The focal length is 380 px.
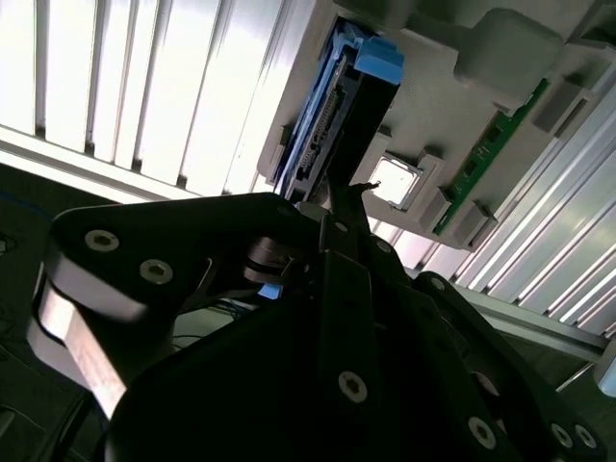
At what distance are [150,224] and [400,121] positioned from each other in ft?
0.801

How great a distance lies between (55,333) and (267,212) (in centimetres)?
6.0

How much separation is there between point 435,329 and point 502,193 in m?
0.276

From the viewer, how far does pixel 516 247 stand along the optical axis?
0.359 m

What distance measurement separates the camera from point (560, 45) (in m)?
0.137

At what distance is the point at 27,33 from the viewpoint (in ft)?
0.886

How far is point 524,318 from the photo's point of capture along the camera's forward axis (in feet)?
1.342

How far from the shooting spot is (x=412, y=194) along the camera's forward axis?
31.4cm

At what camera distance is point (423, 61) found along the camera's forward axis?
268 mm

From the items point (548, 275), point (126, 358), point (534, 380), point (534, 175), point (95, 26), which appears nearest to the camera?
point (126, 358)

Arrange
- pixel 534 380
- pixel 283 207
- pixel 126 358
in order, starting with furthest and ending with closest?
pixel 283 207 > pixel 534 380 > pixel 126 358

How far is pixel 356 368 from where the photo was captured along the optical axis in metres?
0.069

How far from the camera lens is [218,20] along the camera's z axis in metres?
0.264

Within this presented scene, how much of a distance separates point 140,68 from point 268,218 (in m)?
0.236

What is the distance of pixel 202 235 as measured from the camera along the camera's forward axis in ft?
0.307

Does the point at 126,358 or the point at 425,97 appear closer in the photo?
the point at 126,358

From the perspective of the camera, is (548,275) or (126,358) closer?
(126,358)

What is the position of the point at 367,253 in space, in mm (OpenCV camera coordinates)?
(19, 8, 120)

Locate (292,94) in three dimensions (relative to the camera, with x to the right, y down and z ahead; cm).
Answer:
(-1.1, -10.1, 28.6)

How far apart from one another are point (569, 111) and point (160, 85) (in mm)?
296

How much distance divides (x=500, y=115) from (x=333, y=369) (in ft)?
0.907

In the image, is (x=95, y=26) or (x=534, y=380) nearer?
(x=534, y=380)

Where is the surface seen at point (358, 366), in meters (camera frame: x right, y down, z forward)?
(0.010, 0.025, 0.070)
